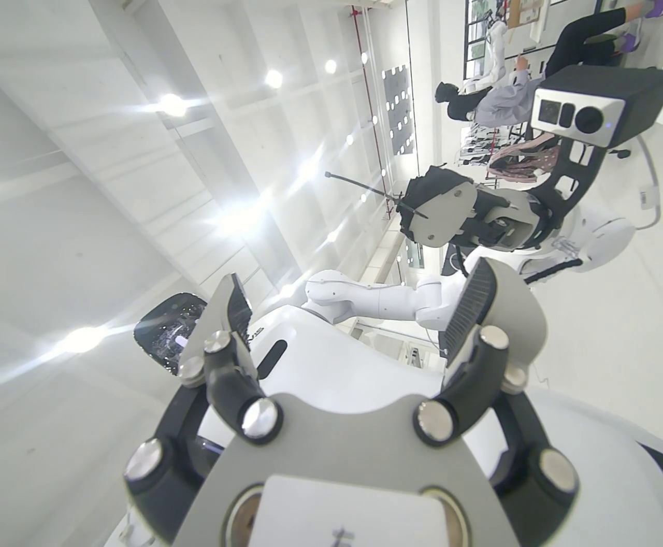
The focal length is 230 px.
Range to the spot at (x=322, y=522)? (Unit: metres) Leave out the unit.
0.042
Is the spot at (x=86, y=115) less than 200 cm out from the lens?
no
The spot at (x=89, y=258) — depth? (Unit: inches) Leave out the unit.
152.0
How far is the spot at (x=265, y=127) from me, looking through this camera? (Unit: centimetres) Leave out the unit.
484.5
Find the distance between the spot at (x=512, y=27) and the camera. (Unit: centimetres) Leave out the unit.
189.4
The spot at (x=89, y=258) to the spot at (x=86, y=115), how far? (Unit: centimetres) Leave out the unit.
221.1
